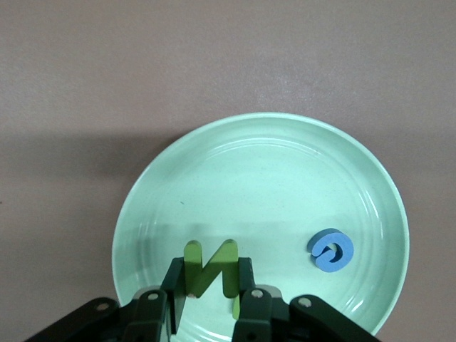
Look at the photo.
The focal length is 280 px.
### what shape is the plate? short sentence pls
The plate is round.

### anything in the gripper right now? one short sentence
Yes, it's holding a green letter that looks like an N.

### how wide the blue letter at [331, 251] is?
~2.9 centimeters

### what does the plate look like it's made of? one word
Plastic

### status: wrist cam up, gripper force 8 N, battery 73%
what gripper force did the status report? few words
8 N

